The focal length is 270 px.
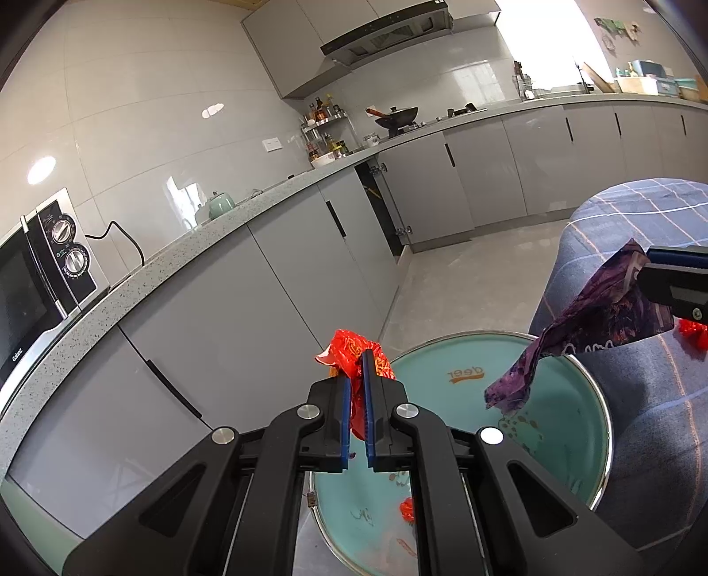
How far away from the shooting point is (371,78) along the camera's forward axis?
1691 millimetres

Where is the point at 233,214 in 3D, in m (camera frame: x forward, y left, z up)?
(0.561, 0.274, 0.175)

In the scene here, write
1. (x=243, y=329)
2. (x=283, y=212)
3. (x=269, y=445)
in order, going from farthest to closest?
1. (x=283, y=212)
2. (x=243, y=329)
3. (x=269, y=445)

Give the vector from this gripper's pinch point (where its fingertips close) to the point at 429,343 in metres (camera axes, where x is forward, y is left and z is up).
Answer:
(0.120, -0.071, -0.015)

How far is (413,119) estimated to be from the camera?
5.153 ft

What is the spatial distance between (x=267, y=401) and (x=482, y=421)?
48.7 centimetres

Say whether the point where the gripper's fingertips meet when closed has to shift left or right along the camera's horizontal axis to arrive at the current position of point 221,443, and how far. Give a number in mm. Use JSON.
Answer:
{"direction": "left", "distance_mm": 37}

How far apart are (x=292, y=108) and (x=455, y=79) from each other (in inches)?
51.70

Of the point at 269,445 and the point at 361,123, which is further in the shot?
the point at 361,123

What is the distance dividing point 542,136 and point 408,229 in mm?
1113

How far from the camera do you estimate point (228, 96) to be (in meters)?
1.249

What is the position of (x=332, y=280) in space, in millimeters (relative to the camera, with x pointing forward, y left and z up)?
(920, 72, 38)

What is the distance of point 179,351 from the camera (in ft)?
1.382

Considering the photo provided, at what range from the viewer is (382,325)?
4.004 ft

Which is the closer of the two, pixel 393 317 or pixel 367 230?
pixel 367 230

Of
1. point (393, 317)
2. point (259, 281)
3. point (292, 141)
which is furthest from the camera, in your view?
point (292, 141)

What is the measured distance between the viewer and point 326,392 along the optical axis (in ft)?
0.300

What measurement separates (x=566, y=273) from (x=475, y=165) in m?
1.494

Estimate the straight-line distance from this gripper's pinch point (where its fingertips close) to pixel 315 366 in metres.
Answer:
0.669

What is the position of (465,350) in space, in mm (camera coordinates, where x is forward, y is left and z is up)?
(242, -106, -56)

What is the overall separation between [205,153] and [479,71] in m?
1.974

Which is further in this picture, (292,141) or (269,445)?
(292,141)

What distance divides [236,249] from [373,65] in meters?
2.034

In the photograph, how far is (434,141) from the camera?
1399 millimetres

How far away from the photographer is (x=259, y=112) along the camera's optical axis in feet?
4.881

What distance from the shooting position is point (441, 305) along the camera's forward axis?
4.182 feet

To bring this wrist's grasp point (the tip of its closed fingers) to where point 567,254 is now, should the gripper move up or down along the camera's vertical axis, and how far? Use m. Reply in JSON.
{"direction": "up", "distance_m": 0.075}
